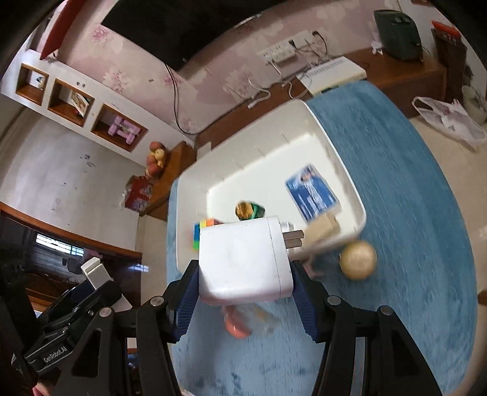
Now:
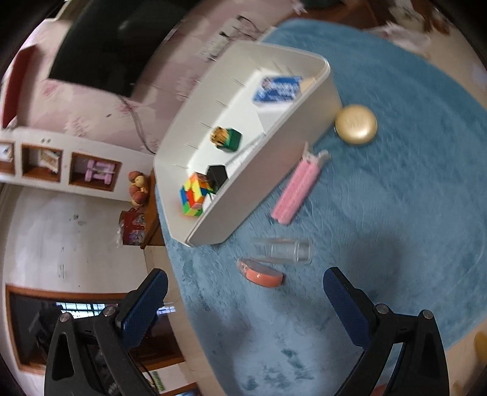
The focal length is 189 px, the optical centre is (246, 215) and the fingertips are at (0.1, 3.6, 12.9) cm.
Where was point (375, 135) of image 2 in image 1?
[366, 278]
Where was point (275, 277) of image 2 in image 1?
[244, 332]
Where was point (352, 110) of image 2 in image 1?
[362, 248]
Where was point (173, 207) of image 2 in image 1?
[186, 238]
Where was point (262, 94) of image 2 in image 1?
[295, 186]
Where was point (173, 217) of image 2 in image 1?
[183, 249]
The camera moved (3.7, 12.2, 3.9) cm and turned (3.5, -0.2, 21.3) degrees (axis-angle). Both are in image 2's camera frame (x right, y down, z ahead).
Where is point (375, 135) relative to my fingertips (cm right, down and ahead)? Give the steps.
Match in image 1: (366, 278)
Lens distortion: too large to triangulate
Depth ≈ 16.5 cm
Right of the camera ≈ 14.8 cm
Down from the camera ≈ -9.2 cm
From the fingertips = (right, down, depth) - fingertips = (14.8, -9.2, 16.5) - (0.1, 3.6, 12.9) = (14.7, -12.8, 3.6) cm
Would the fingertips close on that exact spot? no
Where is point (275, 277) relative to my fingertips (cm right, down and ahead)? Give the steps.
Match in image 1: (244, 332)
Lens distortion: too large to triangulate
Depth ≈ 21.1 cm
Right of the camera ≈ 3.4 cm
Down from the camera ≈ 7.2 cm
From the fingertips = (right, down, depth) - fingertips = (3.4, 7.2, 21.1) - (0.1, 3.6, 12.9) = (3.3, 3.6, 8.2) cm
Would the fingertips close on that exact spot? no
